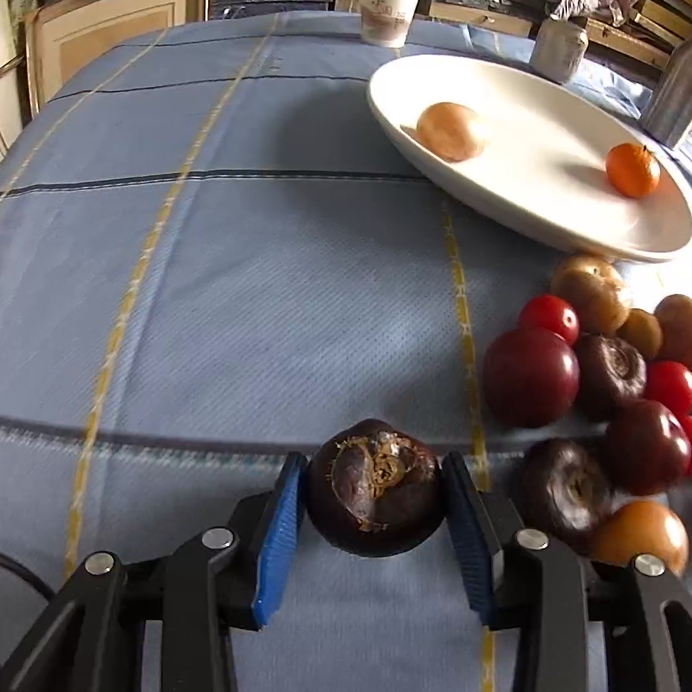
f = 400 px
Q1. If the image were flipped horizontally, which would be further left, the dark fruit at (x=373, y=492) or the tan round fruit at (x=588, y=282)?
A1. the tan round fruit

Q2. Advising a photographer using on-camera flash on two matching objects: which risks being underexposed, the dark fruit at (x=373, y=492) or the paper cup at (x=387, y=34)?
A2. the paper cup

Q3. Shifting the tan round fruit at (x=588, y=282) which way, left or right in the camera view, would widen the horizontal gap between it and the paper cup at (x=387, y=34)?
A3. right

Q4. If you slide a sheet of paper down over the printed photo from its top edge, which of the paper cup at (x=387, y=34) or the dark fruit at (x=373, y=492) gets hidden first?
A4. the paper cup

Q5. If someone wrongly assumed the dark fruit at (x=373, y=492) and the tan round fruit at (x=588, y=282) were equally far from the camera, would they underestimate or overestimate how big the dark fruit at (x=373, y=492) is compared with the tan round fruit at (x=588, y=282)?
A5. overestimate

